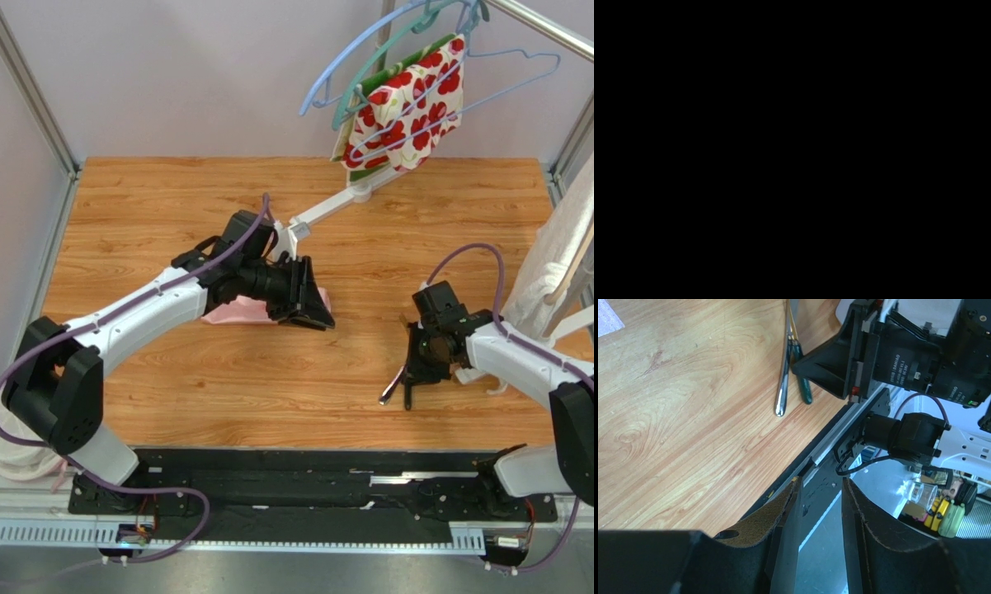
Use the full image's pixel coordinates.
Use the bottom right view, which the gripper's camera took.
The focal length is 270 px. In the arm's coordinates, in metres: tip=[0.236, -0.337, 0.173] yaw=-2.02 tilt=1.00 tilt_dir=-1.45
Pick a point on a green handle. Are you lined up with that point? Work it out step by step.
Green handle: pixel (805, 392)
Spot straight below the gripper: (680, 425)
Gap right in the image ≈ 0.167 m
Gap up in the image ≈ 0.005 m
Image right, in the arm's axes = (cos(yaw), sin(yaw)) = (cos(-2.02), sin(-2.02)) = (-0.434, -0.901)
Image up, in the arm's axes = (-sin(yaw), cos(yaw)) = (0.901, -0.434)
Move = gap right × image right + gap up × image up = 0.167 × (-0.434, -0.901) + 0.005 × (0.901, -0.434) = (-0.068, -0.153) m
Goal = tip + move = (0.236, -0.337) + (-0.068, -0.153) = (0.168, -0.490) m
Distance to move = √((-0.068)² + (-0.153)²) = 0.167 m
Lined up (within 0.02 m)? 0.167 ≥ 0.02, so no
